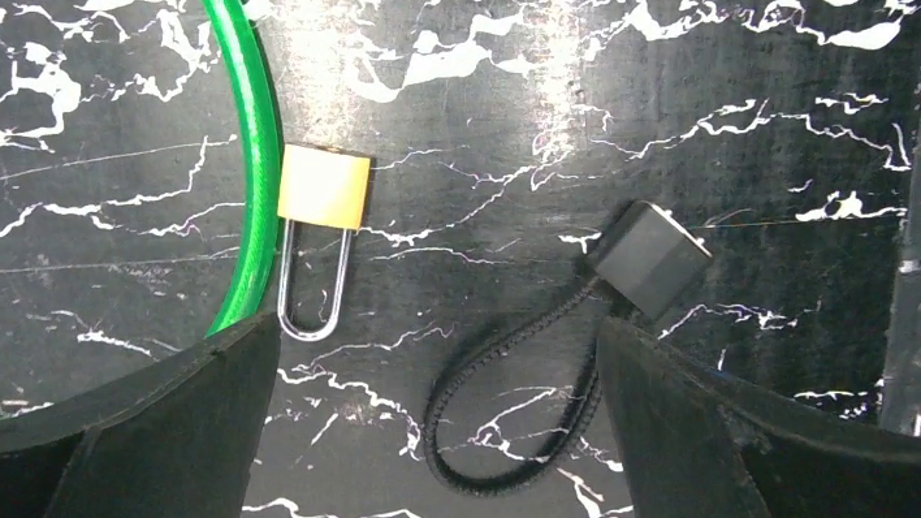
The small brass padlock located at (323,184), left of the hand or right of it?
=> Left
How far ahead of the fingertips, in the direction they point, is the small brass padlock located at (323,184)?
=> About 6.2 centimetres
